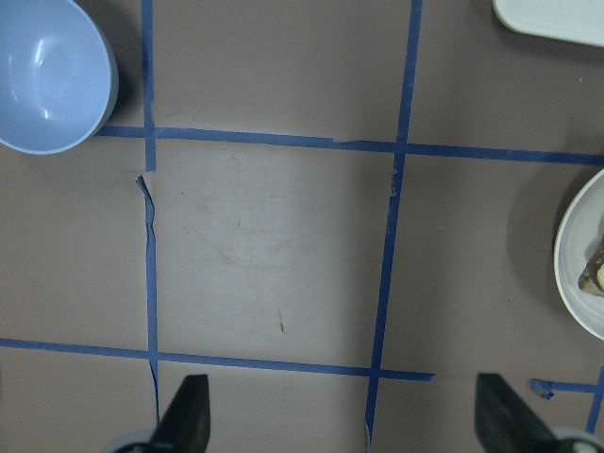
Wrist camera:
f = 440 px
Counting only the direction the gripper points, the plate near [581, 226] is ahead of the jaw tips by 263 millimeters.
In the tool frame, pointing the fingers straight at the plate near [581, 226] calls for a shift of 250 millimeters to the right and 30 millimeters up.
